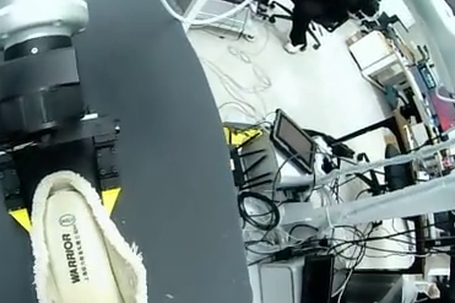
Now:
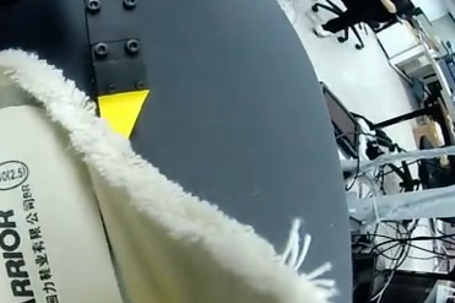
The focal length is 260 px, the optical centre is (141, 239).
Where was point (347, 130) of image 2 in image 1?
[303, 150]
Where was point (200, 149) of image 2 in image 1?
[145, 204]
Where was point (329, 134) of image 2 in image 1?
[227, 182]
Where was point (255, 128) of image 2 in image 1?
[175, 189]
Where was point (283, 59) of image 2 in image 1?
[201, 139]
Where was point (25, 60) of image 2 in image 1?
[74, 177]
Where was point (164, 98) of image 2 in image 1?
[129, 180]
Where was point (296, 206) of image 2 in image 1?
[197, 227]
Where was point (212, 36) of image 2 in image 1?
[156, 135]
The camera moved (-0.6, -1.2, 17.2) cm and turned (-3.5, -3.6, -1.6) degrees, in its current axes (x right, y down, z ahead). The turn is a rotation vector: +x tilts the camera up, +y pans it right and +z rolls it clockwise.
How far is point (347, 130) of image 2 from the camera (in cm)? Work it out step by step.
Same point in image 1: (303, 150)
Lens distortion: too large to triangulate
Depth ≈ 67.8 cm
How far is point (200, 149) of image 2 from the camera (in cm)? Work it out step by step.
Same point in image 1: (145, 204)
Lens distortion: too large to triangulate
Depth ≈ 12.9 cm
